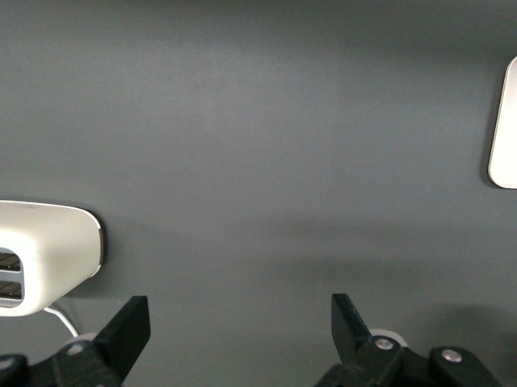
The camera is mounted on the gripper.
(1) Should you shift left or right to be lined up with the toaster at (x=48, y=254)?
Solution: left
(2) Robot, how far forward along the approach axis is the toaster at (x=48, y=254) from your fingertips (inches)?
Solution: approximately 10.6 inches
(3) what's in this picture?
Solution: a plain grey surface with part of a white toaster and its cord on the left, part of a white object with rounded corners on the right, and two black gripper fingers at the bottom.
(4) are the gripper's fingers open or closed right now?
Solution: wide open
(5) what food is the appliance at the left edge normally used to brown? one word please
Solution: bread
